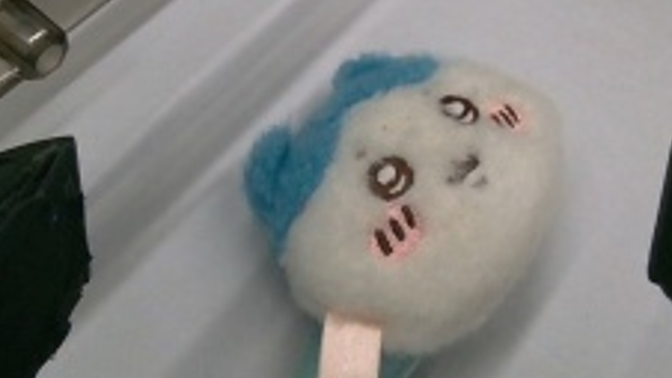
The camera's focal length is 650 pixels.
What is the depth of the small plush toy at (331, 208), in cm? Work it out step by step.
Physical size ≈ 5.2 cm
Endpoints: (263, 139), (459, 338)
Size in pixels = √((459 − 263)² + (338 − 139)²) = 279 px
Distance from the camera = focal length × physical size ÷ size in pixels = 650 × 5.2 ÷ 279 = 12.1 cm
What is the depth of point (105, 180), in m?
0.143
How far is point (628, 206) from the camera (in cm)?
15.7
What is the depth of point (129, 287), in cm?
13.2
